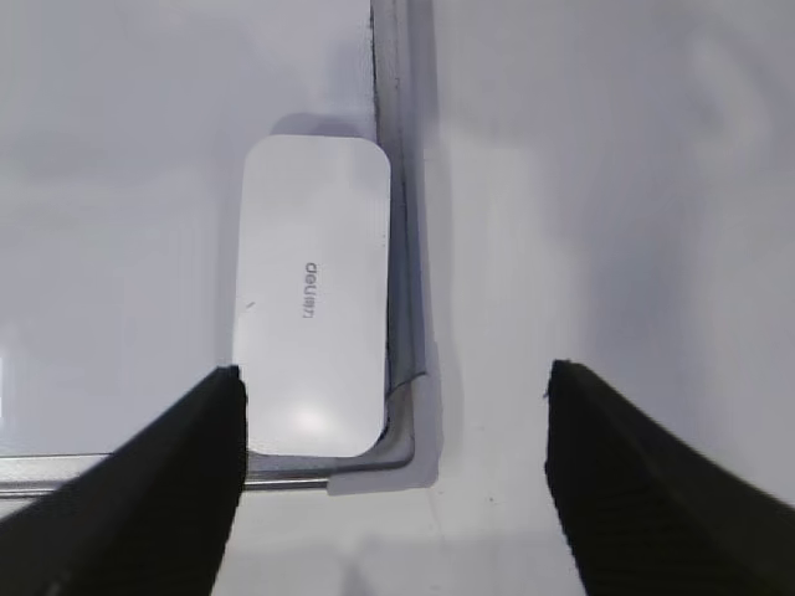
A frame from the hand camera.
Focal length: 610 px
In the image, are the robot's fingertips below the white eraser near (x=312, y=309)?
Yes.
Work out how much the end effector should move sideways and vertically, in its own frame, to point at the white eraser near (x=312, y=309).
The gripper should go 1.2 inches to the left and 1.7 inches down.
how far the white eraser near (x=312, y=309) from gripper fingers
I'd put it at 5.2 inches.
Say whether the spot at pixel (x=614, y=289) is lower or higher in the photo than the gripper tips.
In the photo, the spot at pixel (x=614, y=289) appears higher than the gripper tips.
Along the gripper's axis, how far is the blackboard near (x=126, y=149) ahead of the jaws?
It's 7.4 inches.
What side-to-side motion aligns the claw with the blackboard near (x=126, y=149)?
4.8 inches to the left, approximately.
